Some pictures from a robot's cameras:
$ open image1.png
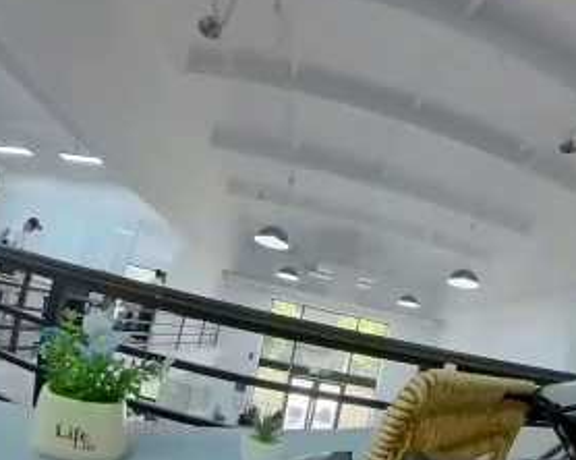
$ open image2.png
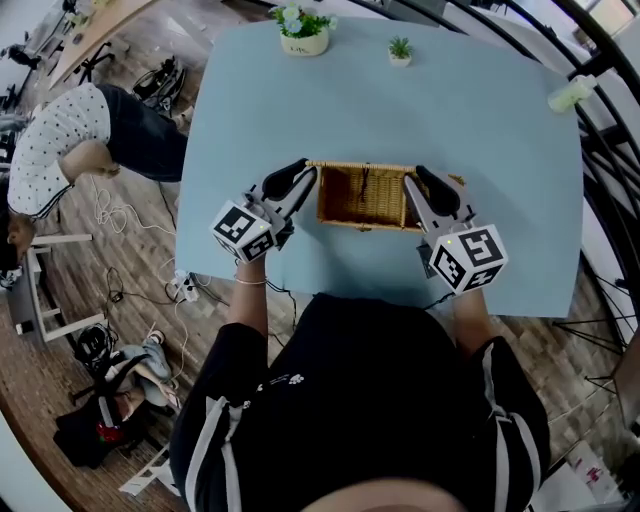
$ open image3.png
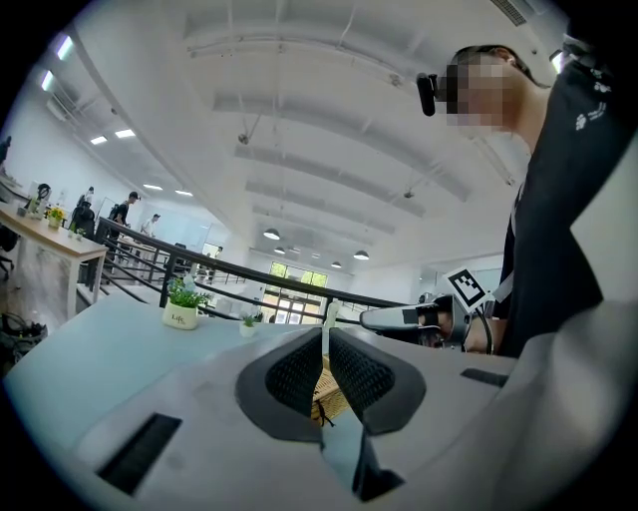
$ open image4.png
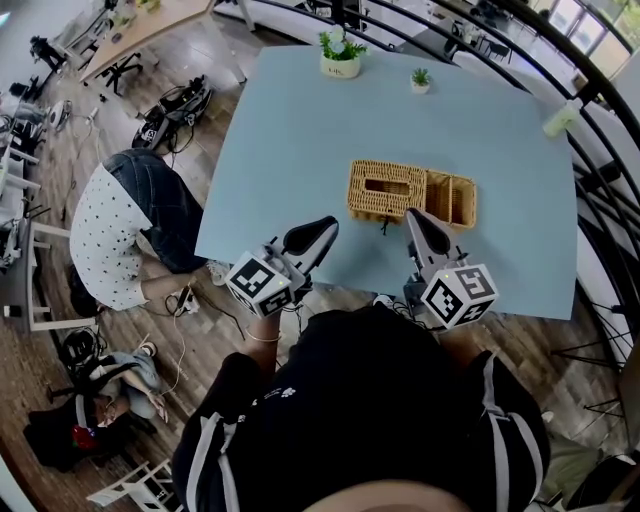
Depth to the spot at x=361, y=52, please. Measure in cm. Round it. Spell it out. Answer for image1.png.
Three hundred ten centimetres
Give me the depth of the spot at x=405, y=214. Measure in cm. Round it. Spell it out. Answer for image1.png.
Five hundred twenty centimetres
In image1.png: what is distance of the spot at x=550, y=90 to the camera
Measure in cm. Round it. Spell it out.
Two hundred thirty-nine centimetres
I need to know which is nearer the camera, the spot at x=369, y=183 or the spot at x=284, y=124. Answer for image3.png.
The spot at x=284, y=124
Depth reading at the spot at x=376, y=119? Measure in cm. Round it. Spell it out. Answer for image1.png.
Three hundred eighty-three centimetres
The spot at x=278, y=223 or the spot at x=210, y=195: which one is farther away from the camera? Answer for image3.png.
The spot at x=278, y=223
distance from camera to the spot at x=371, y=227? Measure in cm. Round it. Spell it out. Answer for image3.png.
Five hundred centimetres
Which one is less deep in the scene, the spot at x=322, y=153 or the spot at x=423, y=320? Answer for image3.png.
The spot at x=423, y=320
